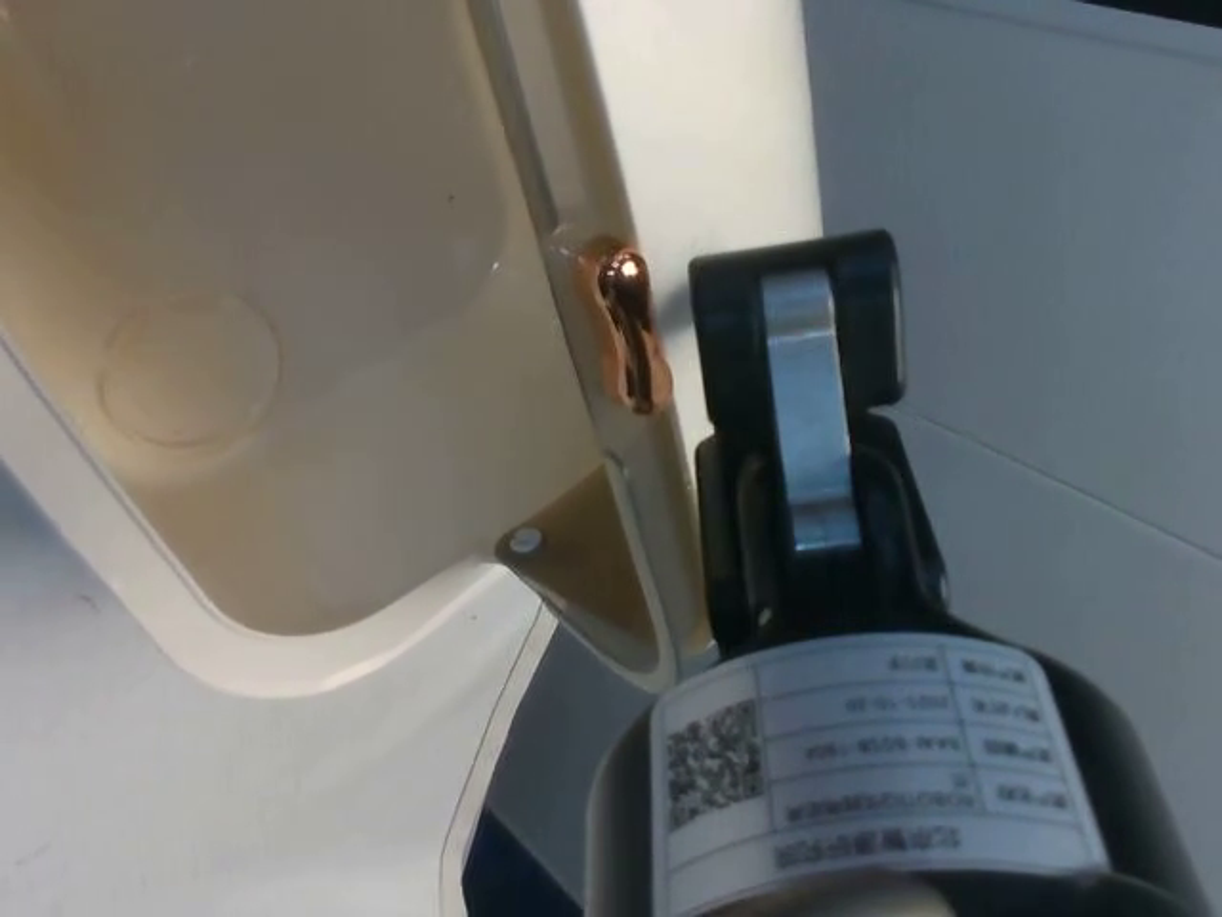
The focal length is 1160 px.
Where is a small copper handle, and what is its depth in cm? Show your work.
Pixel: (613, 272)
Opposite edges: (596, 333), (654, 319)
Span in pixels = √((654 − 596)² + (333 − 319)²) = 60 px
Actual span ≈ 1.3 cm
Distance = focal length × actual span ÷ span in pixels = 1160 × 1.3 ÷ 60 = 25.1 cm
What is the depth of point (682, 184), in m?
0.25
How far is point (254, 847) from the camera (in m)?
0.62
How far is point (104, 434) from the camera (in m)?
0.47
